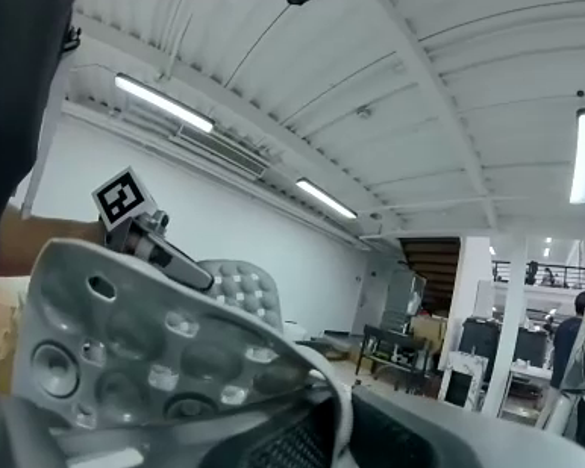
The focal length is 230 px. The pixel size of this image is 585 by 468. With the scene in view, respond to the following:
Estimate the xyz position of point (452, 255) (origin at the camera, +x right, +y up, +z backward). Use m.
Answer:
(2.740, -0.289, -3.323)

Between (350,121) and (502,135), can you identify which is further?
(350,121)

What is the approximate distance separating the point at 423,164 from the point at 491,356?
8.591 feet

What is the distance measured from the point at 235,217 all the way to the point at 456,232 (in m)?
3.49

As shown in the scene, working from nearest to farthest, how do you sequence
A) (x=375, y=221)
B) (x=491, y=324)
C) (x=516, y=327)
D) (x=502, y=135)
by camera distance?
(x=502, y=135) → (x=516, y=327) → (x=491, y=324) → (x=375, y=221)

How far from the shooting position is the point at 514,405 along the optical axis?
53.99 inches

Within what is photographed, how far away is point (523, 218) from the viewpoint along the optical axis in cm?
205.8

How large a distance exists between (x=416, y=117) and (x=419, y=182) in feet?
3.33

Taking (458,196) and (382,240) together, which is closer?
(458,196)

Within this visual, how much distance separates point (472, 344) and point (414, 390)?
1.03 meters

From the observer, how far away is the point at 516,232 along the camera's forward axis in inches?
81.89

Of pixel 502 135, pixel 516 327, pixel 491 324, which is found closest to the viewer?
pixel 502 135

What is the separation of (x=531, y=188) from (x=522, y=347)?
6.283ft

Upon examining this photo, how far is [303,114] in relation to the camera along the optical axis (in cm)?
242.4

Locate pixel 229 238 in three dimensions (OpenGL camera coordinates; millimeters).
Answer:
(-1014, -60, -3774)

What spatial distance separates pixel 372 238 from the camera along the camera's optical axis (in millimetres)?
4413

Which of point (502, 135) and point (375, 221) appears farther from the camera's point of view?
point (375, 221)

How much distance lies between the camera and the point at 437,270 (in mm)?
3466

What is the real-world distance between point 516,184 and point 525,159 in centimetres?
38.5

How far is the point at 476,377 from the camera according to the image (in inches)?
64.87

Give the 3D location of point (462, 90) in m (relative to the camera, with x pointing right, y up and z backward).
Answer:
(1.178, 1.151, -1.309)

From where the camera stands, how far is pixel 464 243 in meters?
3.00

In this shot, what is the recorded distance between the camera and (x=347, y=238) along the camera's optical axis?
457.7cm
